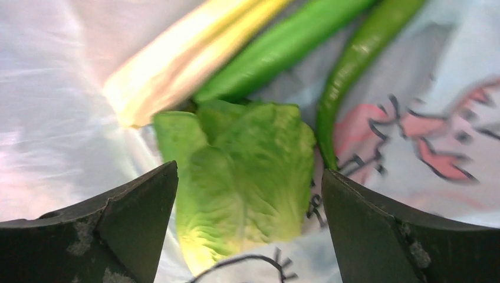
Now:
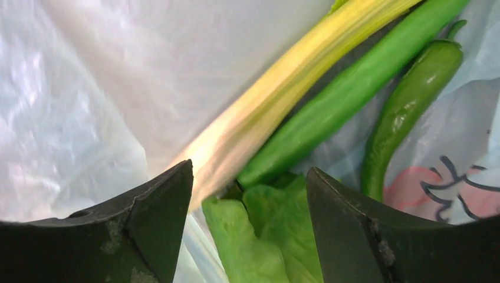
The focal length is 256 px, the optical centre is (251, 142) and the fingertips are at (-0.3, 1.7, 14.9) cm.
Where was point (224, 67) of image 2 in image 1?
out of view
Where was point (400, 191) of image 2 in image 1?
[349, 126]
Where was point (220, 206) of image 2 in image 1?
[170, 117]
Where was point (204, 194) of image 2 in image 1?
[157, 107]
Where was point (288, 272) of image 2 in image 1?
[235, 182]
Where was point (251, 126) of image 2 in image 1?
[215, 38]
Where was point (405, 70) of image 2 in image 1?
[374, 2]
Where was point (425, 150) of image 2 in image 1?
[376, 88]
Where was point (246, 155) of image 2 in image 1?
[206, 73]
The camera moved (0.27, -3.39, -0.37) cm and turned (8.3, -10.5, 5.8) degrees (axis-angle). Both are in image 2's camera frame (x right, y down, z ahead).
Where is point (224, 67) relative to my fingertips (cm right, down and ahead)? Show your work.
Same point in image 1: out of view, so can't triangulate
Depth: about 23.8 cm
Right of the camera = (x - centre x) * depth / focal length = (224 - 251) * 23.8 / 256 = -2.5 cm
Down from the camera = (y - centre y) * depth / focal length = (67 - 142) * 23.8 / 256 = -7.0 cm
From the fingertips = (right, down, depth) - fingertips = (-2.5, -7.0, 23.8) - (-0.3, 1.7, 14.9) = (-2.2, -8.7, 8.9) cm
Is that point where the fingertips would close? no
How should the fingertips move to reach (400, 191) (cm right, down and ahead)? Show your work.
Same point in image 1: (349, 126)
Lens distortion: small
Corrected for the turn = (349, 126) rotated by (-8.3, 10.5, -5.8) degrees = (407, 150)
Disparity in y = 150 - 191 = -41 px
Pixels from centre = 150 - 142 = 8 px
Depth = (focal length * move down - pixels from centre * move ahead) / disparity = (256 * (-3.39) - 8 * (-0.37)) / (-41) = (-867.84 - (-2.96)) / (-41) = -864.88 / (-41) = 21.1 cm
Right of the camera = (x - centre x) * depth / focal length = (400 - 251) * 21.1 / 256 = 12.3 cm
Down from the camera = (y - centre y) * depth / focal length = (191 - 142) * 21.1 / 256 = 4.0 cm
From the fingertips = (right, down, depth) - fingertips = (12.3, 4.0, 21.1) - (-0.3, 1.7, 14.9) = (12.6, 2.3, 6.2) cm
Is that point where the fingertips would close? no
